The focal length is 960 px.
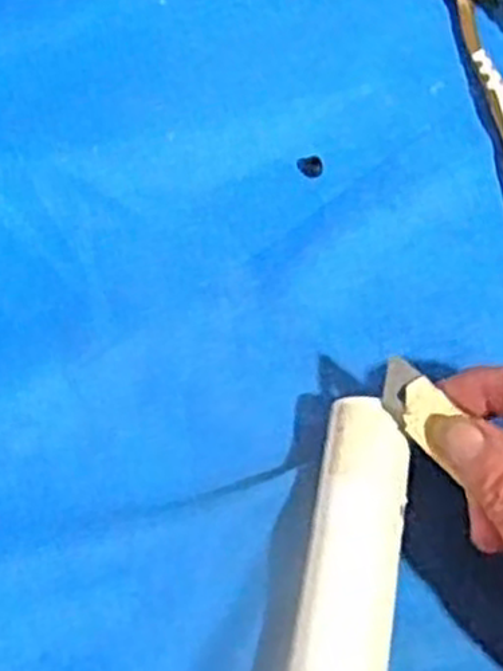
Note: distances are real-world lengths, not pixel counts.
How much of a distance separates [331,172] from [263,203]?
0.105ft

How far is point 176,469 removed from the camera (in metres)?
0.353

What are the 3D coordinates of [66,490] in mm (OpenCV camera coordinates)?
(-67, 56, 352)

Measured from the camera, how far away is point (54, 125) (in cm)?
39.5

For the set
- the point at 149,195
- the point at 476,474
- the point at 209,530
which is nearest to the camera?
the point at 476,474

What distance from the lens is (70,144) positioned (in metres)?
0.392

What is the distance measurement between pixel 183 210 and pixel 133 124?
44 mm

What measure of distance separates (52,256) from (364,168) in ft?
0.433

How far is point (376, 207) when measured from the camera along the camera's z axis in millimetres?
391

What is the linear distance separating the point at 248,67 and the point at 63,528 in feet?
0.668

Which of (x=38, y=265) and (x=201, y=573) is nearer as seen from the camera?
(x=201, y=573)

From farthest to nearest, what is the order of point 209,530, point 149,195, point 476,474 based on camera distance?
point 149,195 > point 209,530 > point 476,474

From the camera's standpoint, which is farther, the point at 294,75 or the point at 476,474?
the point at 294,75

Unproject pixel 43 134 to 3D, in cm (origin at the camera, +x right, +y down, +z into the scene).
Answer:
(-8.6, -8.3, 39.4)

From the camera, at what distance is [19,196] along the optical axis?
38.7 centimetres

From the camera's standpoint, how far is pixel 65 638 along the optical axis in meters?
0.338

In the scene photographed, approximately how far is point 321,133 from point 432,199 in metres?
0.054

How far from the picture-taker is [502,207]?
38.9 centimetres

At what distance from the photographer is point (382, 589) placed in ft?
1.073

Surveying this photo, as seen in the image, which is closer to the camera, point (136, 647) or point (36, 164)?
point (136, 647)

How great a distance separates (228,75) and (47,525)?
0.198m

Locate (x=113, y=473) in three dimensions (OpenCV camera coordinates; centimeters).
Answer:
(-5.0, 5.0, 35.3)

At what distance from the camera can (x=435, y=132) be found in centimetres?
40.1
